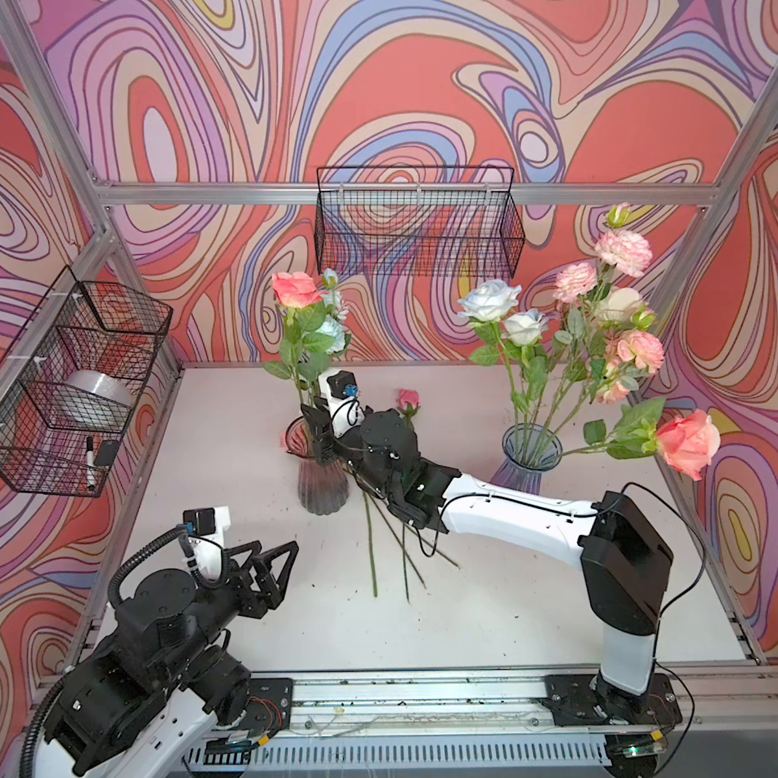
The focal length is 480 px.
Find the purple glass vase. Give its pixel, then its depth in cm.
(530, 450), 84.6 cm
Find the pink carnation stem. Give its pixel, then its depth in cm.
(585, 284), 69.9 cm
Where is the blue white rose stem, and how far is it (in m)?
(522, 331), 0.744 m
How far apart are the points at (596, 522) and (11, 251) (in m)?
0.895
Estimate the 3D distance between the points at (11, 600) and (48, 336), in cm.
40.6
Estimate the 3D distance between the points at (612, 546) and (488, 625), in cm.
43.6
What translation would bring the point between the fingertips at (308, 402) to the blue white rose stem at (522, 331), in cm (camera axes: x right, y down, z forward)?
33.7, -11.0, -1.4
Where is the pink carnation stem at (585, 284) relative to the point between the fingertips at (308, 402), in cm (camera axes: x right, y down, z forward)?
41.7, -17.2, -6.0
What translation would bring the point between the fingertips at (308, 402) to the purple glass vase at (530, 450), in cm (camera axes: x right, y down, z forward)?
38.1, 8.5, 8.7
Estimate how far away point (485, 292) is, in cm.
69.9
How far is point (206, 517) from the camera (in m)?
0.556
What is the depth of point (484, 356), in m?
0.745
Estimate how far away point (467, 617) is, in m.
0.843
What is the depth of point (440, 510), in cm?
59.4
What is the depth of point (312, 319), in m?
0.745
